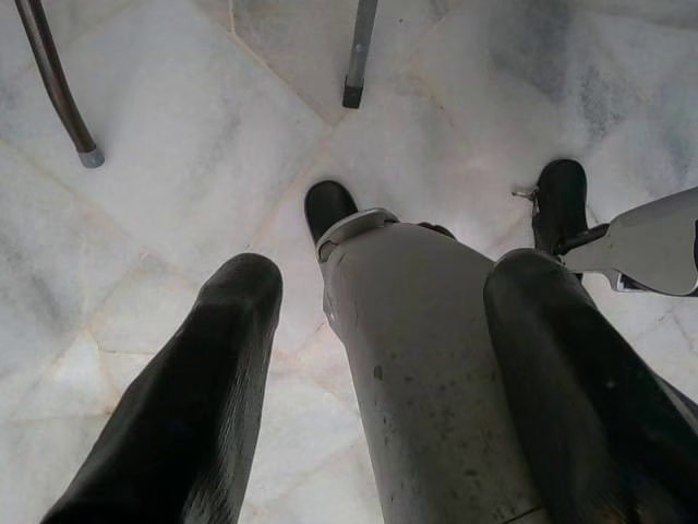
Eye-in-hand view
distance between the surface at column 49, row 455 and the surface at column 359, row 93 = 672 millimetres
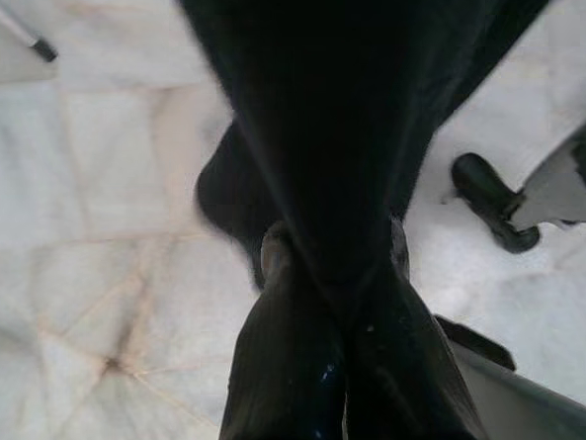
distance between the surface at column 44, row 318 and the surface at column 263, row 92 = 741 millimetres
